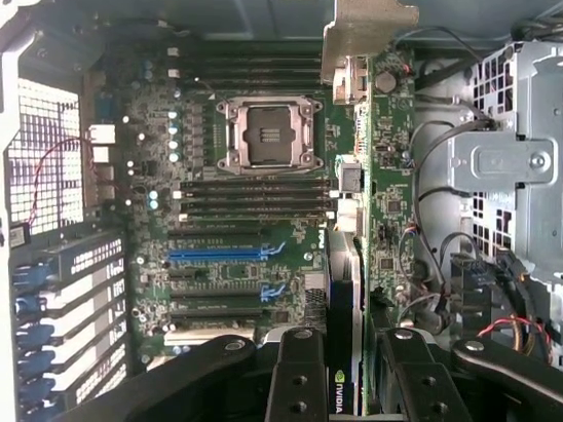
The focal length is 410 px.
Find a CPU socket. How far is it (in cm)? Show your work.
Location: (268, 128)
Endpoints: (227, 136), (313, 135)
Apparent size = √((313 − 227)² + (136 − 135)²) = 86 px
True size ≈ 8.4 cm
Distance = focal length × true size ÷ apparent size = 410 × 8.4 ÷ 86 = 40.0 cm
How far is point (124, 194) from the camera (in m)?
0.39
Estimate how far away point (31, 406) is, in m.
0.28
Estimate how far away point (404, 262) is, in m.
0.41
